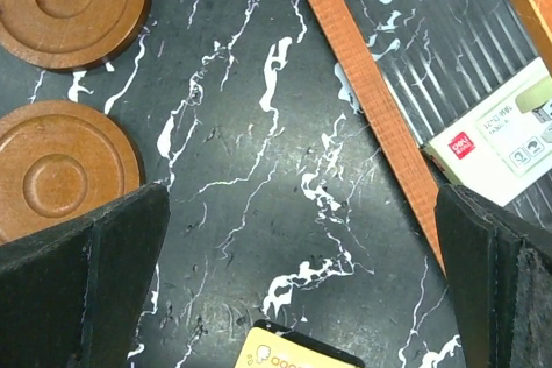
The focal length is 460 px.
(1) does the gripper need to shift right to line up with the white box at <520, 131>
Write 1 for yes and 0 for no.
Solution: 1
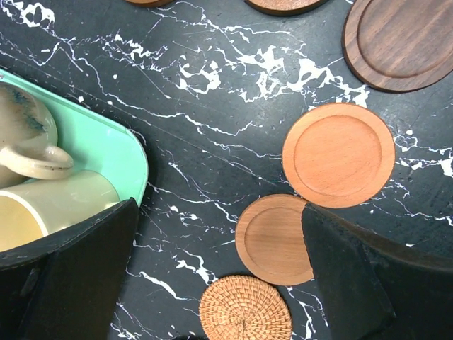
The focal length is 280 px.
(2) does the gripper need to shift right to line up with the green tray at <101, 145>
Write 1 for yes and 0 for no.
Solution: 0
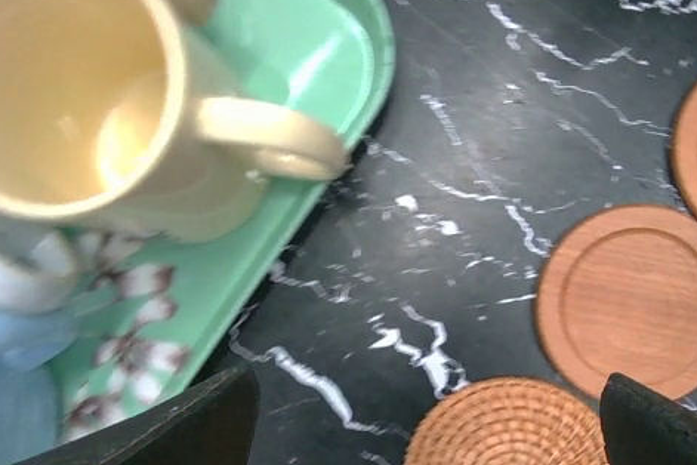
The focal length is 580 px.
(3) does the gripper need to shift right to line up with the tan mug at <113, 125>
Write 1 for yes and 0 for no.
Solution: 0
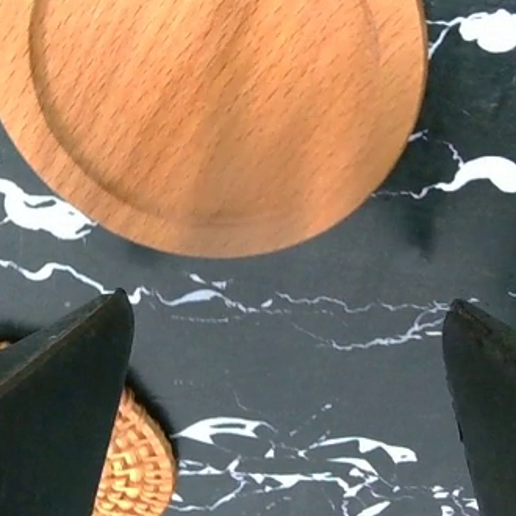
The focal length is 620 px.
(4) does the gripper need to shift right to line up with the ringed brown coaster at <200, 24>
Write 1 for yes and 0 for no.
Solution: 0
